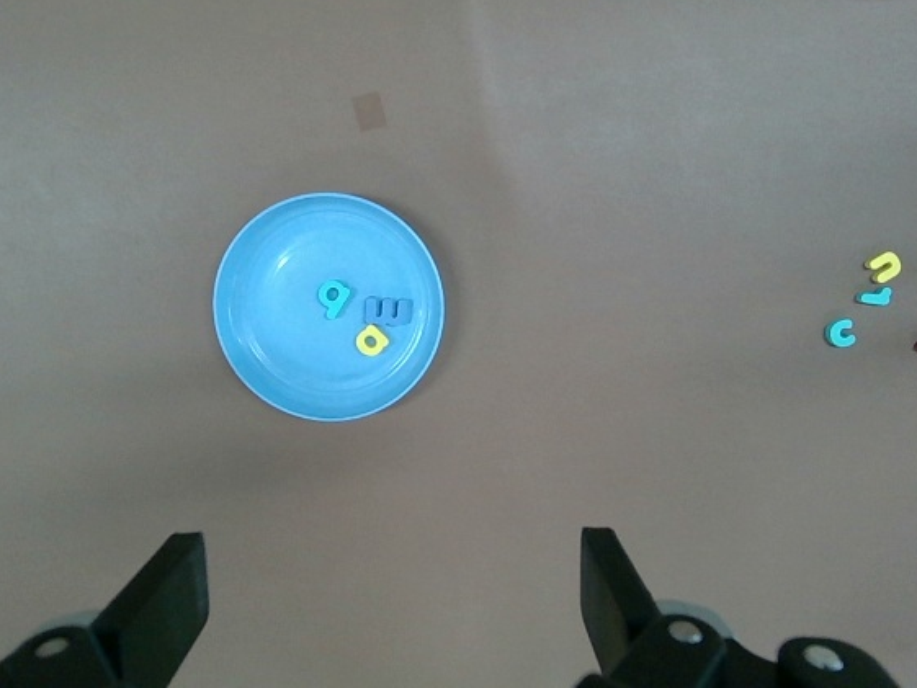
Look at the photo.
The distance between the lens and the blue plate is fifty-five centimetres.
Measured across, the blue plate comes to twenty centimetres.
